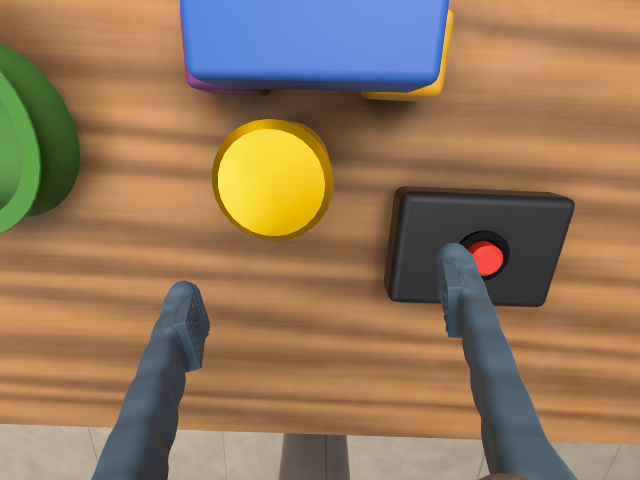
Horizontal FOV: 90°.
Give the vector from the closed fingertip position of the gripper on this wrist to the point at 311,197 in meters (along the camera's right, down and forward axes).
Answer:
(-0.004, -0.050, 0.007)

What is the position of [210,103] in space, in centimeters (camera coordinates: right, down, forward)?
(-8.8, -11.0, 25.8)

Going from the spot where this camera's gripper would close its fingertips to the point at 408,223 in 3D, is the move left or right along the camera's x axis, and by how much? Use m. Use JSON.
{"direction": "right", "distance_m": 0.071}

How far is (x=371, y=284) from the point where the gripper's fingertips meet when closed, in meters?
0.147

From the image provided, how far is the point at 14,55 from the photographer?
0.239 meters

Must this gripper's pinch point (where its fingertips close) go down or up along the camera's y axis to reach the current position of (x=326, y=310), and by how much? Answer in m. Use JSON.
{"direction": "down", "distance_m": 0.045}

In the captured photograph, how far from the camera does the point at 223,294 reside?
1.038ft

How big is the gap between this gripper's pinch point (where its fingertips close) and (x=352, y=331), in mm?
173

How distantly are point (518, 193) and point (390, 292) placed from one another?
131 mm

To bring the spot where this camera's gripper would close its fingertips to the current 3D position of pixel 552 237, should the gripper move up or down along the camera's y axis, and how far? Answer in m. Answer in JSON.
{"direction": "up", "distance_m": 0.028}

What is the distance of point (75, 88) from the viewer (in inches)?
10.00

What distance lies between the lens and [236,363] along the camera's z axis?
1.131 ft

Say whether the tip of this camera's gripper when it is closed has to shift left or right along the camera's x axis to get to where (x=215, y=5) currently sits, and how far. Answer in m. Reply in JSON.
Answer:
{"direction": "left", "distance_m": 0.049}

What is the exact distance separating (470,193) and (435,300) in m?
0.095

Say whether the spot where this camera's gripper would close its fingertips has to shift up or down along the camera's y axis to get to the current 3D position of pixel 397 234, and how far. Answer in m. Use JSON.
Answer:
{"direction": "up", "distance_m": 0.031}

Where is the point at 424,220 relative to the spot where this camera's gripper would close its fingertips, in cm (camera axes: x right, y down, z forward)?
(8.3, -4.2, 7.9)

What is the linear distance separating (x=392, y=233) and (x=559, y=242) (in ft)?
0.436

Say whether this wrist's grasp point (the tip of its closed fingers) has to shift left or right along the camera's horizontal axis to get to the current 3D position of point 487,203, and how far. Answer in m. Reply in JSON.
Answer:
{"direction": "right", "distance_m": 0.131}

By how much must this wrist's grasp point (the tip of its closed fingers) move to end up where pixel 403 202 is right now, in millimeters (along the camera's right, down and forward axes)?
(66, -56, 77)

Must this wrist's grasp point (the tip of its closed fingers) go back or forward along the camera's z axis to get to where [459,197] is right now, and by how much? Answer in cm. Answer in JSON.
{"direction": "forward", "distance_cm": 7.5}
